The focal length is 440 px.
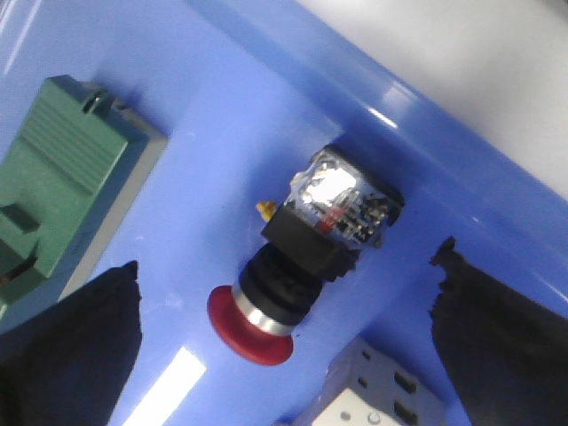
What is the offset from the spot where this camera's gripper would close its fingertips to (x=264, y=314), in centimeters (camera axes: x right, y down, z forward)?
(-0.6, 0.8, 3.5)

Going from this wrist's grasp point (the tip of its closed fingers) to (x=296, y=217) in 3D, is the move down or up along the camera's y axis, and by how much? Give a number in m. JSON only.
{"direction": "up", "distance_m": 0.025}

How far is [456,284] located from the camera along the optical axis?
102 mm

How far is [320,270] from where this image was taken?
14.8 centimetres

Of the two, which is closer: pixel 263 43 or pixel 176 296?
pixel 263 43

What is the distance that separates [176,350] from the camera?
0.636 feet

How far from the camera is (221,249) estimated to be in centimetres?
18.0

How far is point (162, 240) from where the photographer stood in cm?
18.7

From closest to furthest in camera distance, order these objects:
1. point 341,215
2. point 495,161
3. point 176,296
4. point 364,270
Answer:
1. point 495,161
2. point 341,215
3. point 364,270
4. point 176,296

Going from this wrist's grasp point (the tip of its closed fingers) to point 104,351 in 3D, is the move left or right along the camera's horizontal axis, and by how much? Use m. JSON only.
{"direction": "left", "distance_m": 0.039}

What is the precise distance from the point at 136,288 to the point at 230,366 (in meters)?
0.090

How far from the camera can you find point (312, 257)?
0.483 feet

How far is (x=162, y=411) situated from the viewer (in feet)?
0.660

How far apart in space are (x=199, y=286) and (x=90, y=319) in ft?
0.319

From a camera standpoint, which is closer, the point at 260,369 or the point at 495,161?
the point at 495,161

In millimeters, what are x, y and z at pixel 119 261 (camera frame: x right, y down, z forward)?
(-73, 29, 194)

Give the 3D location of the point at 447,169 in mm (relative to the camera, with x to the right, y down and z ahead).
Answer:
(50, -8, 134)

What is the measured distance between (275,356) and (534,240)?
0.311 feet

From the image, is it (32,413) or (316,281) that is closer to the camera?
(32,413)

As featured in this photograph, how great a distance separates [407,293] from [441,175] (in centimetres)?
5.0

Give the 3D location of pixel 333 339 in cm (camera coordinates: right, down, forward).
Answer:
(1.9, 5.7, 17.4)

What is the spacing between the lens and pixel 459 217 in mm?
150

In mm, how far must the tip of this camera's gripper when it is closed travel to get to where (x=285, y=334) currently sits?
44

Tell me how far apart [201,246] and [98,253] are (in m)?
0.047

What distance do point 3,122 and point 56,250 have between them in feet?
0.246

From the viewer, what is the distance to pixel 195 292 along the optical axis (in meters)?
0.187

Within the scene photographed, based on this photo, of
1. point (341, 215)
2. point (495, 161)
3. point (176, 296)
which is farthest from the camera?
point (176, 296)
